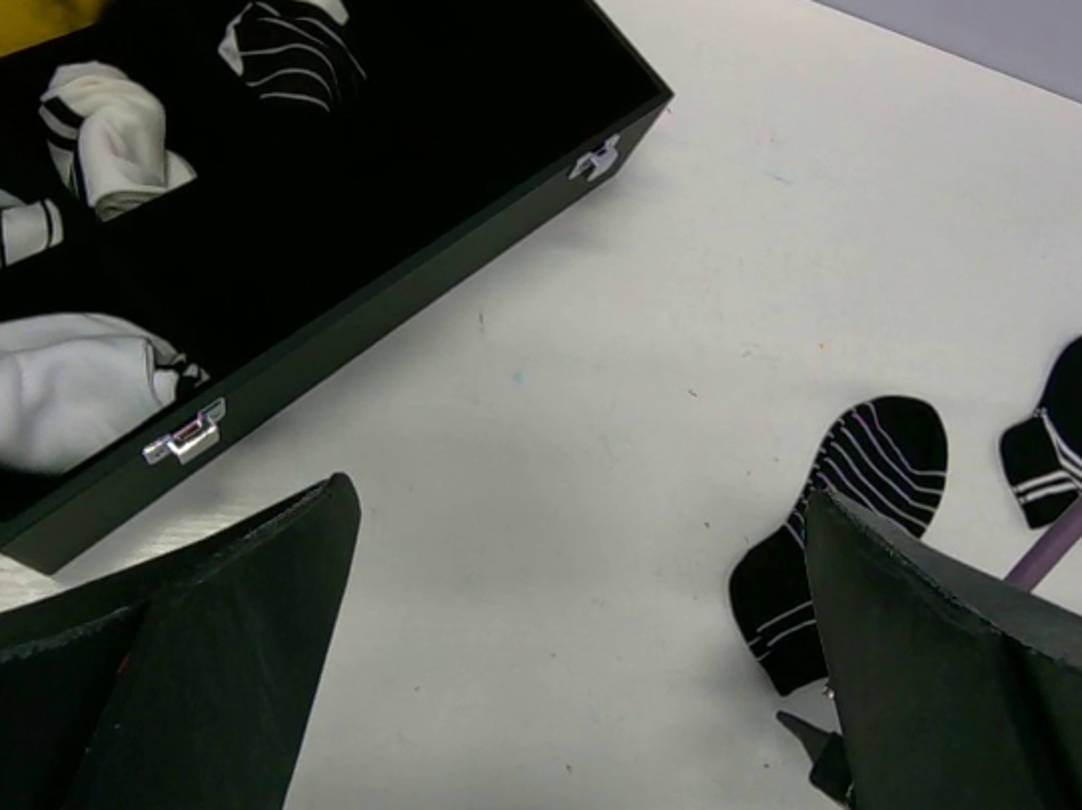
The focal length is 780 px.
measured depth of the fabric at pixel [104, 124] - 314 mm
depth at the sock at pixel [1063, 445] - 558 mm
the fabric at pixel [104, 124] width across - 49 mm
